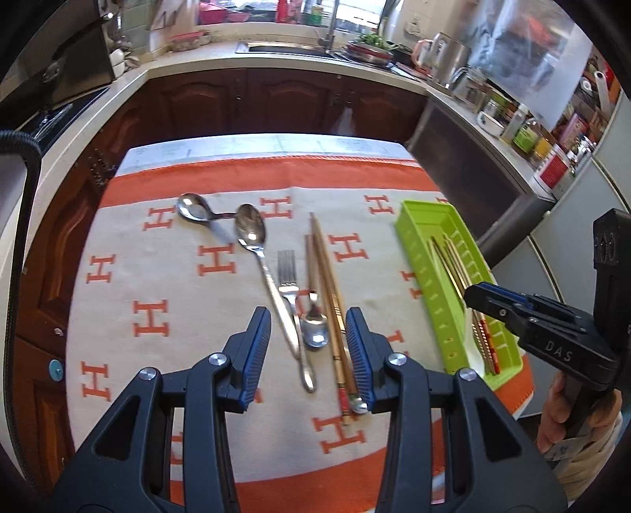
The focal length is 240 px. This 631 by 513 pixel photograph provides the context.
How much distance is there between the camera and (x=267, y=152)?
43.5 centimetres

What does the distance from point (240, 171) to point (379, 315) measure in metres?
0.310

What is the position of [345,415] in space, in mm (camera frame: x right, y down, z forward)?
(37, 171, 203)

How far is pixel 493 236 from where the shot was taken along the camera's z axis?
62.7cm

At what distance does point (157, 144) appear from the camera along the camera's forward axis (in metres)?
0.414

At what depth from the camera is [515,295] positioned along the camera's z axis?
0.146 meters

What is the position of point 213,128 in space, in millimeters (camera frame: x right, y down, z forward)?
(-359, -445, 780)

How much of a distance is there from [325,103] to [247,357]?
94.3cm

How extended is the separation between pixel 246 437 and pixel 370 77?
1.039 meters

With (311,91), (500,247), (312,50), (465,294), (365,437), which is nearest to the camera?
(465,294)

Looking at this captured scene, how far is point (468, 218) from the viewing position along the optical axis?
0.724m

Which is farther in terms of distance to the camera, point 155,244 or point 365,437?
point 155,244

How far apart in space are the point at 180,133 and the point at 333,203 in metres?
0.741

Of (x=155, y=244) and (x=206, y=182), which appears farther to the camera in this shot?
(x=206, y=182)

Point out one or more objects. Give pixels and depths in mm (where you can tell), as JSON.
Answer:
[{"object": "small spoon", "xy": [313, 330], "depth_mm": 243}, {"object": "green tray", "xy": [421, 221]}, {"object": "cream cloth", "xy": [165, 277], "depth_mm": 256}, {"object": "loose cutlery", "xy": [292, 300], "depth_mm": 271}, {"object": "fork", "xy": [287, 277], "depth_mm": 287}, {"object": "tabletop", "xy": [276, 141], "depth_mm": 463}]

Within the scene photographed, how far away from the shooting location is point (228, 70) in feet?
2.013

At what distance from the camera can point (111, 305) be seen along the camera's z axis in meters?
0.217

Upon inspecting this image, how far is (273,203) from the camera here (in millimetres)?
353
